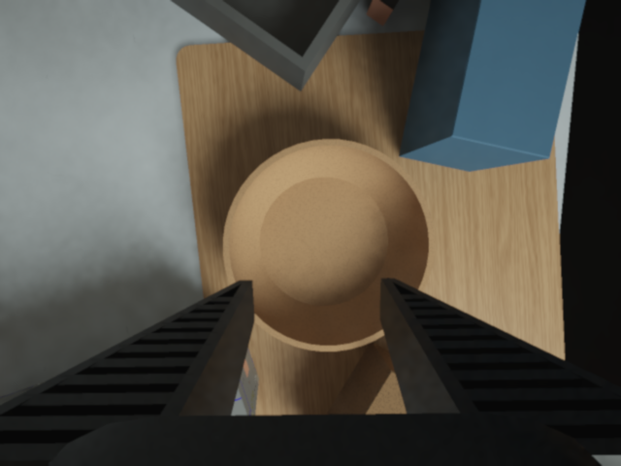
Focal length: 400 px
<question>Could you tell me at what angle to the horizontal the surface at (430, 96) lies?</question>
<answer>Roughly 90 deg.</answer>
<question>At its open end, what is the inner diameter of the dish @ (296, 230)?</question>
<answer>Roughly 13.9 centimetres.</answer>
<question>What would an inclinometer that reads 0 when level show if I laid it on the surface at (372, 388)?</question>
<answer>Roughly 90 deg.</answer>
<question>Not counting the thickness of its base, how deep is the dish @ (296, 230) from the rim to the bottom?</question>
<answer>Roughly 3.8 centimetres.</answer>
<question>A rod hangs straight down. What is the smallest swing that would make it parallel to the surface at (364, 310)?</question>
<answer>Roughly 38 deg.</answer>
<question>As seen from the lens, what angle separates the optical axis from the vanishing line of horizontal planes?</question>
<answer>Roughly 84 deg.</answer>
